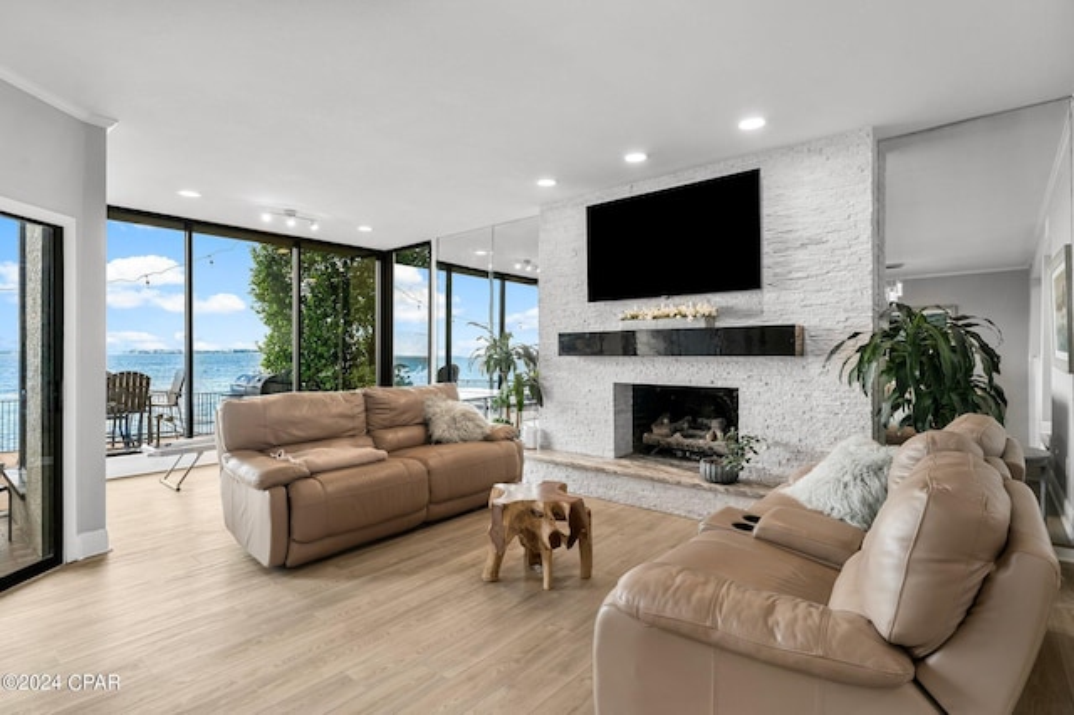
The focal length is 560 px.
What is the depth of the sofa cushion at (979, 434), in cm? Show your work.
Opposite edges: (950, 422), (1002, 455)
Real size ~ 22.7 cm
Apparent size = sqrt((1002 - 950)**2 + (455 - 422)**2) = 62 px
Depth = focal length * real size / apparent size = 560 * 22.7 / 62 = 205.0 cm
